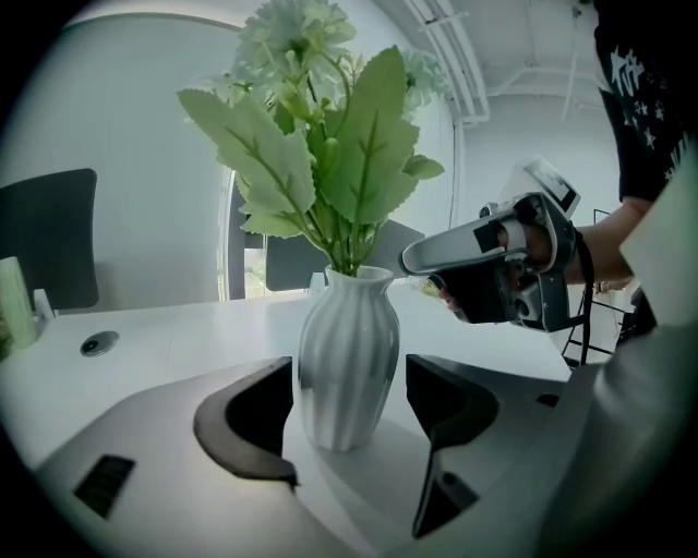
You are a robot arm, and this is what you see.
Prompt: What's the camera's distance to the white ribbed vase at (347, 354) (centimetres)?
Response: 8.4

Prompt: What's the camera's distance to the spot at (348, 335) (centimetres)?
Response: 8.6

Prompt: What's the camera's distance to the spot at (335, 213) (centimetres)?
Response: 9.4

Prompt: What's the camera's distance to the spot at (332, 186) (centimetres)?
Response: 8.4

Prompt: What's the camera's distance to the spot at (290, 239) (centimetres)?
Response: 34.6

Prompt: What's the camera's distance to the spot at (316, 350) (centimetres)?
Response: 8.9

